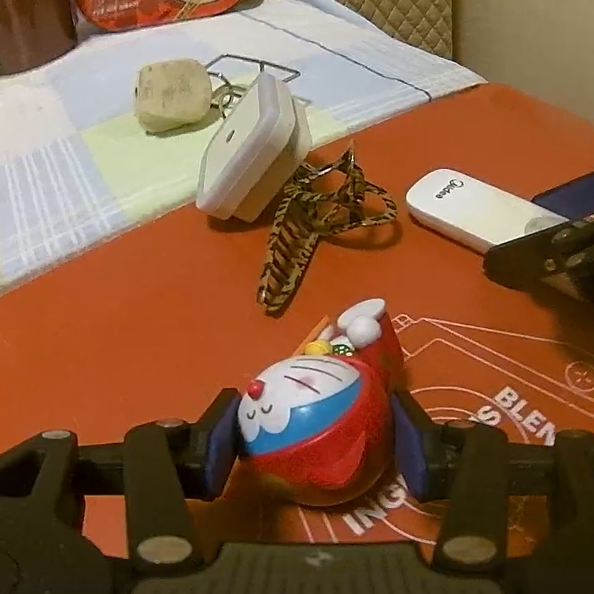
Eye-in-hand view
Question: Is the red-and-blue cartoon cat figurine's width under 1.8cm? True or false?
Answer: false

Question: What's the z-distance of the red-and-blue cartoon cat figurine from the camera? Tell me briefly.
Answer: Measured from the camera, the red-and-blue cartoon cat figurine is 12.6cm away.

